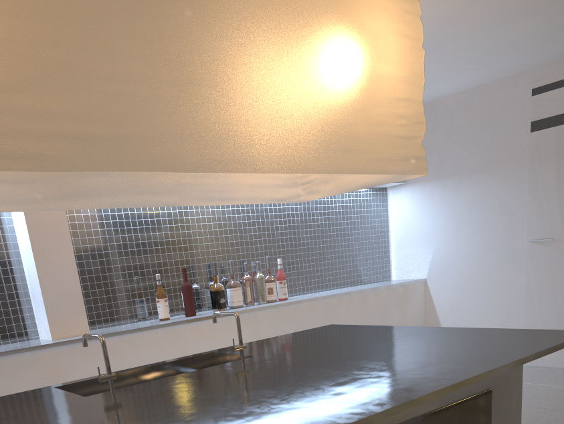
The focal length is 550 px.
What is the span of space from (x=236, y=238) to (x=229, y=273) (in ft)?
0.65

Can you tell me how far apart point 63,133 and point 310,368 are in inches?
24.0

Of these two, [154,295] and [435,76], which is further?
[435,76]

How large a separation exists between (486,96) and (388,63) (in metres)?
1.57

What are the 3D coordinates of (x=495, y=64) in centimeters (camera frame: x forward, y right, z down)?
(254, 83, -52)

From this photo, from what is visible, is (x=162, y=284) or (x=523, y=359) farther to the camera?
(x=162, y=284)

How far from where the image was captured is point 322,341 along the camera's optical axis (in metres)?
1.48

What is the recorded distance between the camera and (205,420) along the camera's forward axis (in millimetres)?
797

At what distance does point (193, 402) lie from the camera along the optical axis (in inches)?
36.2

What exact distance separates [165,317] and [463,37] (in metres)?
1.37

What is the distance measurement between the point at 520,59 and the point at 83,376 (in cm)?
204

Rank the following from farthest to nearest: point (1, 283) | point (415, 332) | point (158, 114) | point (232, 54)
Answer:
point (1, 283) > point (415, 332) > point (232, 54) > point (158, 114)

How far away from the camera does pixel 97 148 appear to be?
35.9 inches

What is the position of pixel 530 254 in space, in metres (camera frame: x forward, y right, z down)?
(2.58, 1.10, 0.19)

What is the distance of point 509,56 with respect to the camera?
246 cm

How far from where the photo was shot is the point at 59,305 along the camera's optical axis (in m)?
1.82

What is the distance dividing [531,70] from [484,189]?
0.46 meters

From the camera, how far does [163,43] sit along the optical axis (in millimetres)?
1017

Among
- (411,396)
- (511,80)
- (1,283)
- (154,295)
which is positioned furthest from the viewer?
(511,80)

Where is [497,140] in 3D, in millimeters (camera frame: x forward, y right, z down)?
(2741, 943, -281)

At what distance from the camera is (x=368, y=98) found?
1.33 metres

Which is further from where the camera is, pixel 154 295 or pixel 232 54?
pixel 154 295

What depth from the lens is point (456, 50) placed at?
2310mm
